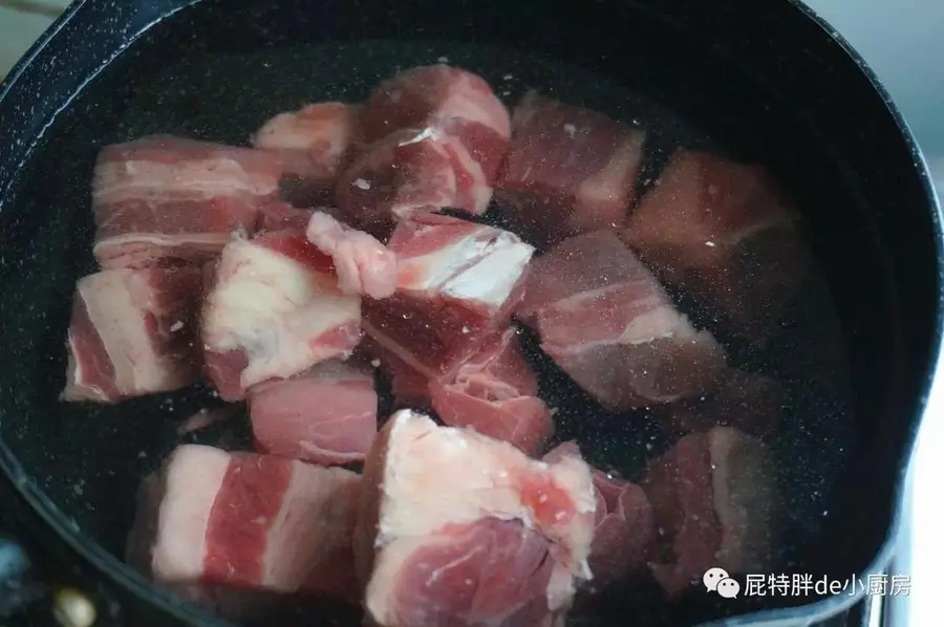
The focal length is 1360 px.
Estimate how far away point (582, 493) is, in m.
0.273
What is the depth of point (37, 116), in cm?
33.9
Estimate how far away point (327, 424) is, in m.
0.295
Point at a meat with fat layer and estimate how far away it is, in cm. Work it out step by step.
Pixel: (242, 522)
Edge pixels: (133, 524), (354, 520)
Span in the image = √((354 - 133)² + (524 - 520)²) = 221 px
Real span ≈ 4.5 cm
Distance = focal length × real span / span in the image = 1360 × 4.5 / 221 = 27.7 cm
